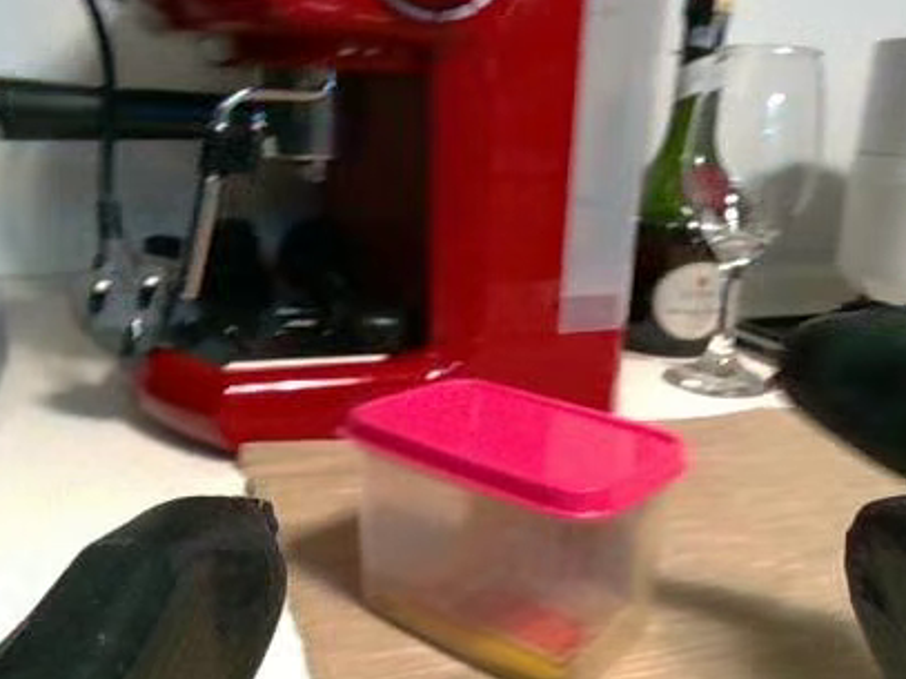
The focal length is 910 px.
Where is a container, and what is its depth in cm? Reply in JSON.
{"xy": [510, 533], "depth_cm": 25.3}
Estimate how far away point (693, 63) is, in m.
0.591
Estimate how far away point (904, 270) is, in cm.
59.2
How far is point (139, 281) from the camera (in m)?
0.418
